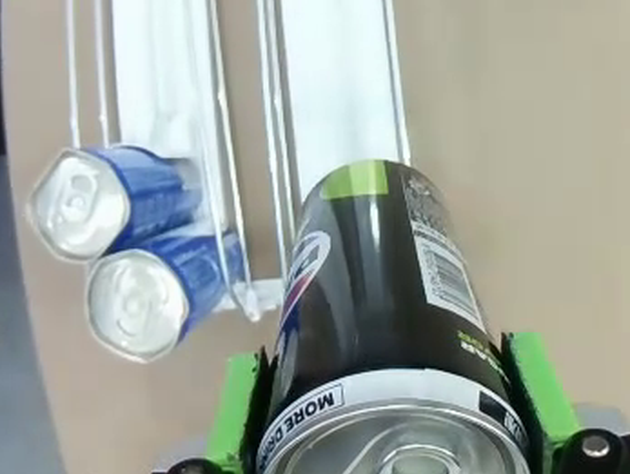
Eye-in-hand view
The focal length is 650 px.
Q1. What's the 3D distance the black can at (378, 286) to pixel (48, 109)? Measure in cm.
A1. 36.6cm

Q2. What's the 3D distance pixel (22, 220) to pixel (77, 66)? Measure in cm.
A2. 11.5cm

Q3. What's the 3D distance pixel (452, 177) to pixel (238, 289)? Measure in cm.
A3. 15.7cm

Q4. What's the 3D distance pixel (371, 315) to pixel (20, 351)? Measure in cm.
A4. 152.9cm

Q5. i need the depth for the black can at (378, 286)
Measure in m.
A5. 0.140m

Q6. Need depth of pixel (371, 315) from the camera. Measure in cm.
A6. 13.0cm

